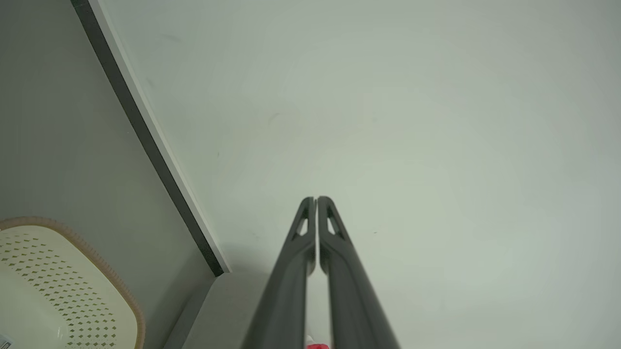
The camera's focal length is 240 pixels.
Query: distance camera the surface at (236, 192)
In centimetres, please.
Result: I'd say 71.2 centimetres.
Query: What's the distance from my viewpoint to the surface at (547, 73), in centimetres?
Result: It's 48.2 centimetres away.
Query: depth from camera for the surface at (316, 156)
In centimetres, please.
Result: 63.2 centimetres or so.
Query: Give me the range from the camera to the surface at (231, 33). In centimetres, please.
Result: Estimated at 49.8 centimetres.
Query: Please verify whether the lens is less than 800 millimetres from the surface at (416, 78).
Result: Yes.
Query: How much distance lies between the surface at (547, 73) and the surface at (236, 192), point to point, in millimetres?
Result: The distance is about 814 millimetres.
